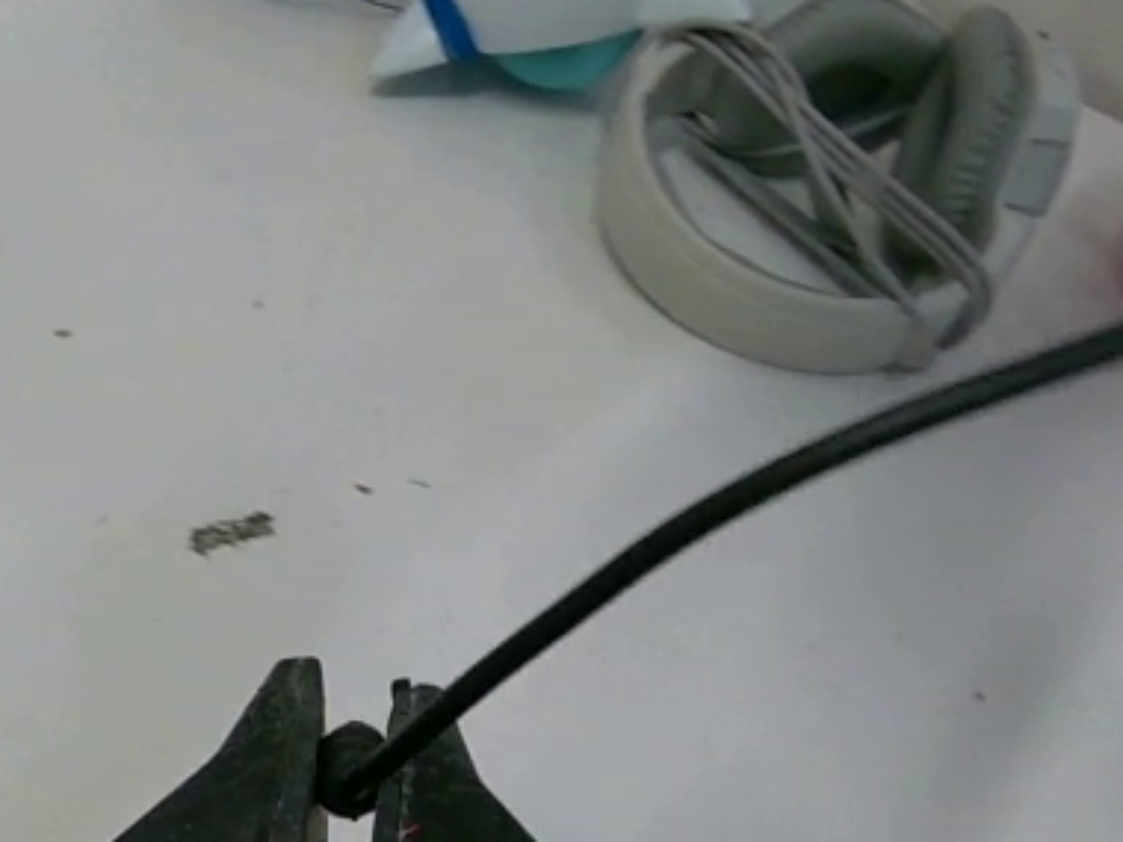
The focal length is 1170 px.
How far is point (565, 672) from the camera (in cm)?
37.2
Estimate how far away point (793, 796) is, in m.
0.356
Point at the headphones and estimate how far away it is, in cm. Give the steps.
Pixel: (846, 267)
Opposite edges: (619, 105), (1029, 231)
Apparent size = √((1029 − 619)² + (231 − 105)²) = 429 px
True size ≈ 17.1 cm
Depth = focal length × true size / apparent size = 1170 × 17.1 / 429 = 46.6 cm
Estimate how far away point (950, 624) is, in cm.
40.6
